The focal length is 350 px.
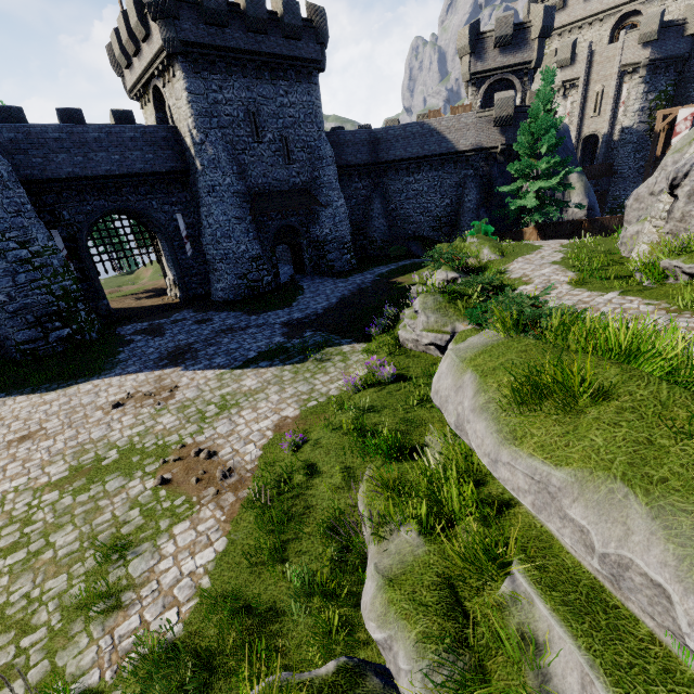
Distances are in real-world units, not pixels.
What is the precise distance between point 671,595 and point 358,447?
5.84 metres

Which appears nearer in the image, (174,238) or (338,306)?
(338,306)

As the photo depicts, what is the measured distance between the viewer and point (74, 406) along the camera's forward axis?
12.0 metres

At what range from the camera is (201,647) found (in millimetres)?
4887

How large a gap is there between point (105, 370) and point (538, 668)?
17374 millimetres

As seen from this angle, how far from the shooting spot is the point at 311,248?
28.1 meters

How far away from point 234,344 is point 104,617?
11111mm

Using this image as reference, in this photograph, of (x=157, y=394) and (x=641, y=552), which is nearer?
(x=641, y=552)

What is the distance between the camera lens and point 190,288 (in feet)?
85.1

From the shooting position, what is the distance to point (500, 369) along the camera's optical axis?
4.84m

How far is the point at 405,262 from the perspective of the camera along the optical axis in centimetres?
2867

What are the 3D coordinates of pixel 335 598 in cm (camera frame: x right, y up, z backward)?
(-17, -385, -532)

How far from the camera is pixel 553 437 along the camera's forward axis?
3.39 metres

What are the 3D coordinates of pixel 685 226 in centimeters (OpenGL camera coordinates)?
(1009, 360, -1033)

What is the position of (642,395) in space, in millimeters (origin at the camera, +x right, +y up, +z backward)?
(2693, -440, -3162)

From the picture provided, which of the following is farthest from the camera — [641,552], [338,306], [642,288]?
[338,306]

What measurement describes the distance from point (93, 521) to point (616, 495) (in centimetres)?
922

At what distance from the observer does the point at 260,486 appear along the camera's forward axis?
7.71m

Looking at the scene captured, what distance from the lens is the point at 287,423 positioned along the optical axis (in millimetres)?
9773

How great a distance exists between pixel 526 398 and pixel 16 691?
26.1 ft

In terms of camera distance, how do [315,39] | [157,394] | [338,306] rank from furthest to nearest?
[315,39] > [338,306] > [157,394]

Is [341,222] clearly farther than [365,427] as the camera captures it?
Yes

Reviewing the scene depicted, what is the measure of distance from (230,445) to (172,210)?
20.9m
